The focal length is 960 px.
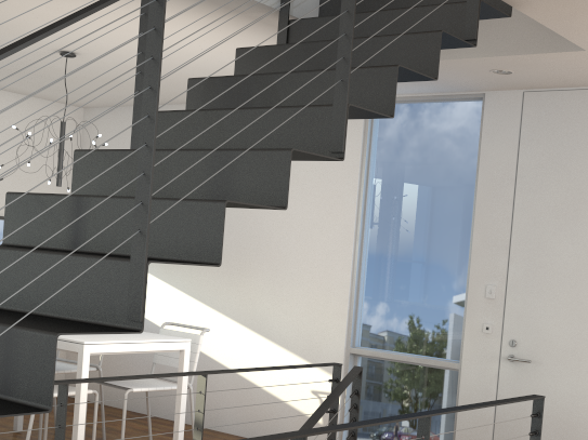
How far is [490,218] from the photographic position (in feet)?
17.2

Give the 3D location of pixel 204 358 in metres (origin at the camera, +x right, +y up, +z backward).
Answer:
(-0.61, -0.94, -6.48)

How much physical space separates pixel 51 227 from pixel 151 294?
13.2 ft

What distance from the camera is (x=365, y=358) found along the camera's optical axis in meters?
5.78

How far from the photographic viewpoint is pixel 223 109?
315 cm

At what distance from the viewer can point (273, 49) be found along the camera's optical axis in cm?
369

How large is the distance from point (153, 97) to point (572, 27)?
218 centimetres

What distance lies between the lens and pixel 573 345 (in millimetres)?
4867

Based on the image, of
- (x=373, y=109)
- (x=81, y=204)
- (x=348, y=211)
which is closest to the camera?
(x=81, y=204)

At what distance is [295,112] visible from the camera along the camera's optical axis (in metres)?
2.97

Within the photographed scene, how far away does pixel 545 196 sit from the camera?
16.5 feet

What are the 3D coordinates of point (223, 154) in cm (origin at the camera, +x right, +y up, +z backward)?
(-20, 19, -280)

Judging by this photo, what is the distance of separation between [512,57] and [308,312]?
2206 millimetres

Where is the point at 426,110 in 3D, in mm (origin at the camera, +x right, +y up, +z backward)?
(771, 634, -5631)

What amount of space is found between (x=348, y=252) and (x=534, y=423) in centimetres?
211

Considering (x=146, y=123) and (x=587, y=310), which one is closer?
(x=146, y=123)

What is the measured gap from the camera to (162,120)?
3.32 m

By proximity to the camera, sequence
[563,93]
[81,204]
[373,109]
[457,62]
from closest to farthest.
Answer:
[81,204] < [373,109] < [457,62] < [563,93]

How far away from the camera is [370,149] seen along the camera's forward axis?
5829 millimetres

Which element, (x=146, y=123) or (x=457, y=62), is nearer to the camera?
(x=146, y=123)

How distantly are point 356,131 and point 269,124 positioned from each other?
2.86 meters

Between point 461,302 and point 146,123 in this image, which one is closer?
point 146,123

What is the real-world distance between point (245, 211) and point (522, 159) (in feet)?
6.50
